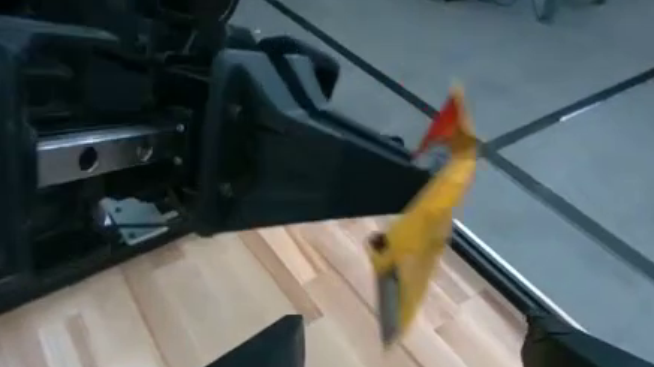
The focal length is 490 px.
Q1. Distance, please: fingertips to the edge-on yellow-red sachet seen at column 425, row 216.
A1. 0.042 m

